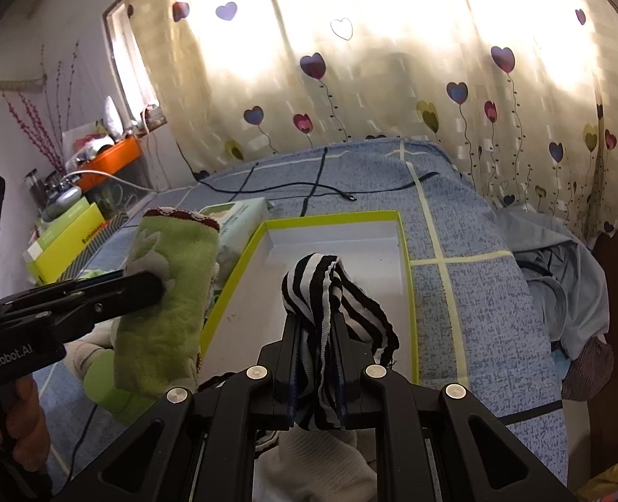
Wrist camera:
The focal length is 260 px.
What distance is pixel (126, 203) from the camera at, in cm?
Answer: 68.9 cm
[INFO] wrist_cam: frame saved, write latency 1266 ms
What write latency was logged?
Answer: The logged write latency was 1266 ms.
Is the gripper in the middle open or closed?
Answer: It is closed on a piece of fabric.
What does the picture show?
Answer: A black gripper holds a black-and-white striped cloth item over a white tray with a yellow-green rim on a blue bed, while another gripper at the left holds a fuzzy green sock-like item.
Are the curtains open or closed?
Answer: Closed
